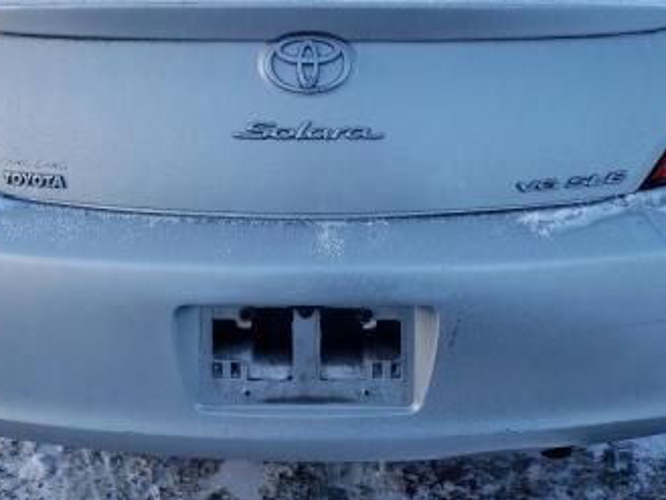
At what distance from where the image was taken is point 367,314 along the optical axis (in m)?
1.71

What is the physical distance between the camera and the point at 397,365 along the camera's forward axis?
175 cm

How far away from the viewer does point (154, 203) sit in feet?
5.68

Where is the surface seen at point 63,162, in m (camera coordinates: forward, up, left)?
(1.74, 0.14, 0.44)

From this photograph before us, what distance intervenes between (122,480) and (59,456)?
174mm

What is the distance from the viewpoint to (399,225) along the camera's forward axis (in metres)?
1.72

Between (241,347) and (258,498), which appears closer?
(241,347)

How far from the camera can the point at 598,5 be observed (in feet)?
5.83

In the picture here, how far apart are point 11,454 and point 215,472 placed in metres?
0.46

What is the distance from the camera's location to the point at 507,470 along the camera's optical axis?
238cm

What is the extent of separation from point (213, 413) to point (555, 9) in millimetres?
865

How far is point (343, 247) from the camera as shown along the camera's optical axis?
5.50ft

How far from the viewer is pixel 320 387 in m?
1.75

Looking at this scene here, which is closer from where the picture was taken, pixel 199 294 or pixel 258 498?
pixel 199 294

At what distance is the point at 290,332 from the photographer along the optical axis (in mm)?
1730

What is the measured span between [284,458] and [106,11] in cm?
79

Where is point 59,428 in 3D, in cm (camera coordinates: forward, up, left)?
(182, -29, 45)

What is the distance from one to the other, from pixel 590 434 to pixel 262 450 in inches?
21.6

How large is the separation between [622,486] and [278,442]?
907 mm

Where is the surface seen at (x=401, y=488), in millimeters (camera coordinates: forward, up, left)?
(2308, -499, -144)
